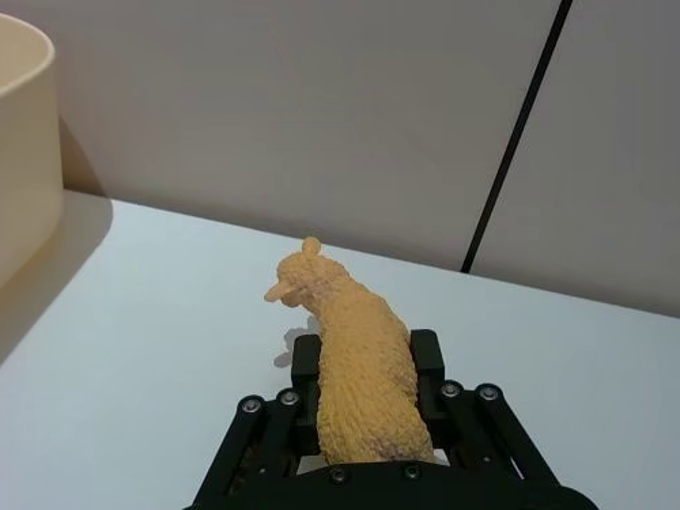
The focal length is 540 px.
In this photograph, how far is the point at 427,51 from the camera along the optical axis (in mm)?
229

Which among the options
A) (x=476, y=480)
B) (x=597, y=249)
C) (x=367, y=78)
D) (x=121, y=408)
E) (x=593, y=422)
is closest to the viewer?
(x=476, y=480)

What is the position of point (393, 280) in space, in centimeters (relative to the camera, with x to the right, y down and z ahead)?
(2.3, 1.1, 23.1)

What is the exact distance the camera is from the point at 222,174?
0.912 ft

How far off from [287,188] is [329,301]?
118mm

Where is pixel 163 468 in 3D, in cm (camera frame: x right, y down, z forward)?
(-5.2, 6.3, 16.0)

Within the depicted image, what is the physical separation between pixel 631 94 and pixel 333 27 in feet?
0.44

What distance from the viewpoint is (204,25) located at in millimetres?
238

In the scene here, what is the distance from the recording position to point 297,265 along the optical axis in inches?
7.17

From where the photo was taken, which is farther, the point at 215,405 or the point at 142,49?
the point at 142,49

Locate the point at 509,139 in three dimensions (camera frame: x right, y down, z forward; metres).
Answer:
(0.079, -0.054, 0.243)

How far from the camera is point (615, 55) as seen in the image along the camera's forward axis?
0.715 feet

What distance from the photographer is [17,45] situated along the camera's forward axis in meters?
0.23

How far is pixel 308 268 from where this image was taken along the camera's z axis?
0.18 m

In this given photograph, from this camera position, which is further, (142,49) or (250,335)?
(142,49)

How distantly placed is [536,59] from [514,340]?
0.12 metres

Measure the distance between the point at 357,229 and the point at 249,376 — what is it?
12.0cm

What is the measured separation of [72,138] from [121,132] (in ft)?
0.09

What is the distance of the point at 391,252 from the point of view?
28.8cm

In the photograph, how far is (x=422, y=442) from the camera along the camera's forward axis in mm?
143

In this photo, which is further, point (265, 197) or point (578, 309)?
point (265, 197)

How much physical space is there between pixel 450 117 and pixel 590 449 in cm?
15.0

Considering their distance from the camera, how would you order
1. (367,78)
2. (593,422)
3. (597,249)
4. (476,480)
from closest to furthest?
1. (476,480)
2. (593,422)
3. (367,78)
4. (597,249)
